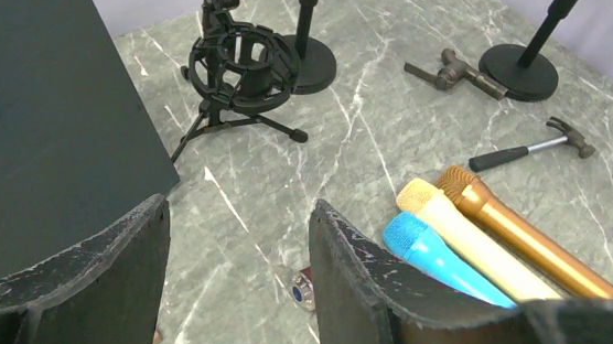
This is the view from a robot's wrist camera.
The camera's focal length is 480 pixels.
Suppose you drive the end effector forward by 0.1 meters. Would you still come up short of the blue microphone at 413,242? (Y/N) Y
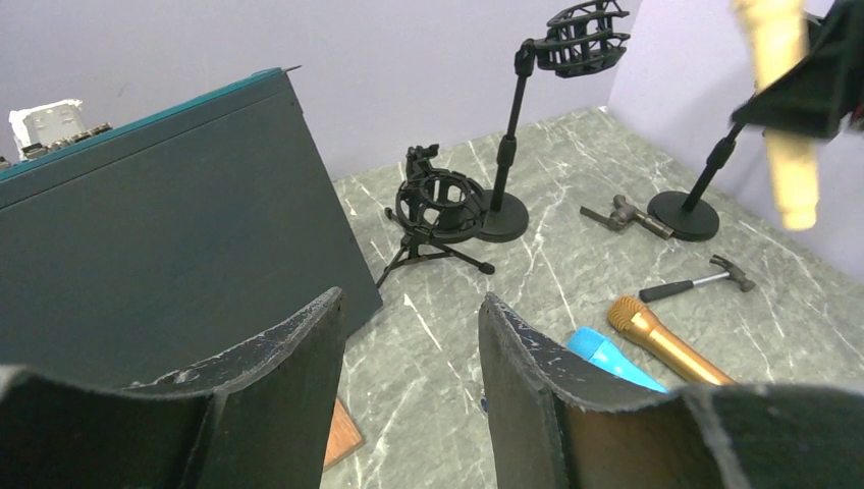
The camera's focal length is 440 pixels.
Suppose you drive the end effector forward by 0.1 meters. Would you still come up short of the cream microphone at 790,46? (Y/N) Y
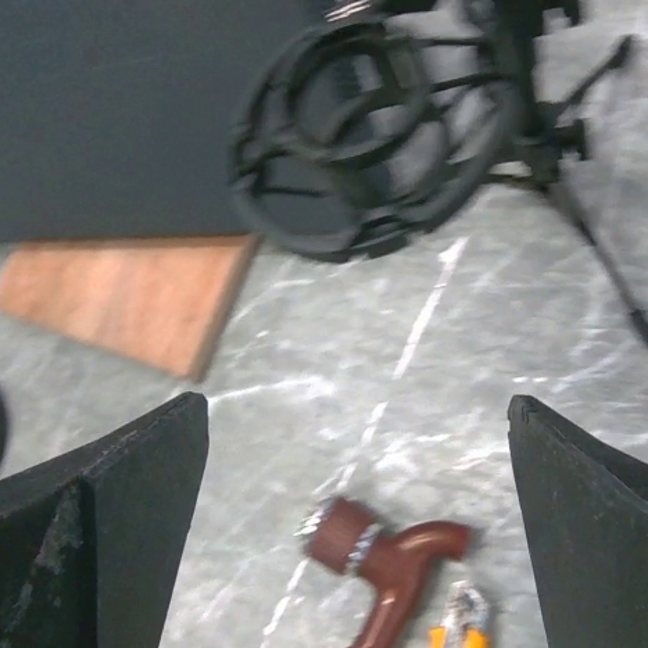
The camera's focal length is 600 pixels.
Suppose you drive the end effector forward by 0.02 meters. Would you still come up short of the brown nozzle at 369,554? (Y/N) Y
